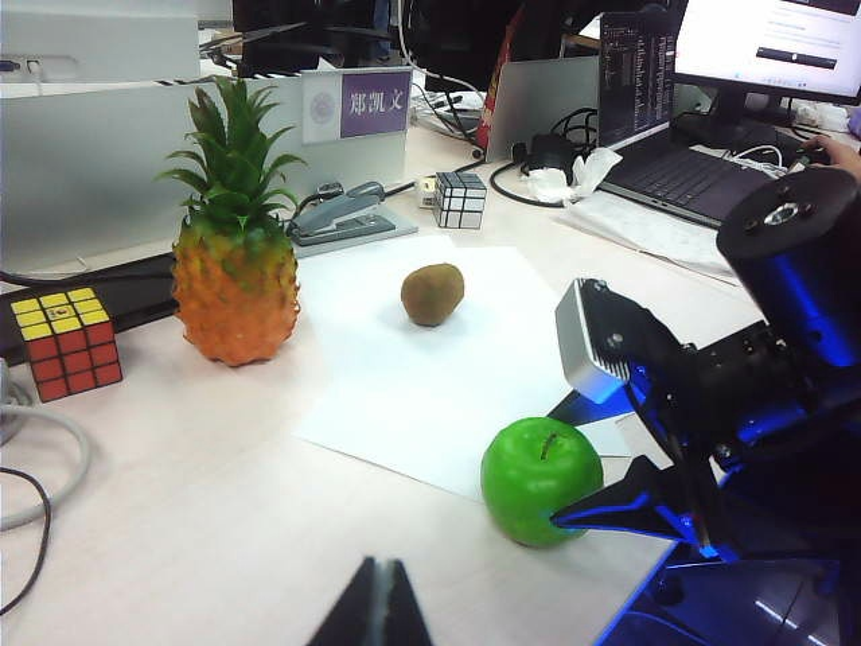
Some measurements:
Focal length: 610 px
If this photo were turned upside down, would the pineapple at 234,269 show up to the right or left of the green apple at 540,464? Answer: Right
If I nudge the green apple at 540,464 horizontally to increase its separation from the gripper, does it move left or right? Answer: Right
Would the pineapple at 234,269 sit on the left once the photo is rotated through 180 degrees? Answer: No
